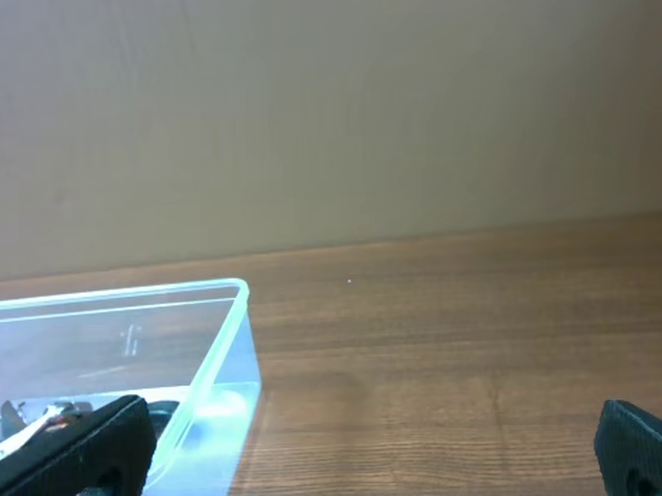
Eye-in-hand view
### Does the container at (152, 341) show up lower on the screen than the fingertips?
No.

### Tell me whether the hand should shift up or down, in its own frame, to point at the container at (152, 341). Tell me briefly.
It's down in the gripper's frame.

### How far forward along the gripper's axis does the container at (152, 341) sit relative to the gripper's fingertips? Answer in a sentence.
The forward offset of the container from the gripper's fingertips along the gripper's axis is 23.6 cm.

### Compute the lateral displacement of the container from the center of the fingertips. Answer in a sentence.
To be in line with the container, the fingertips should slide 18.5 cm left.

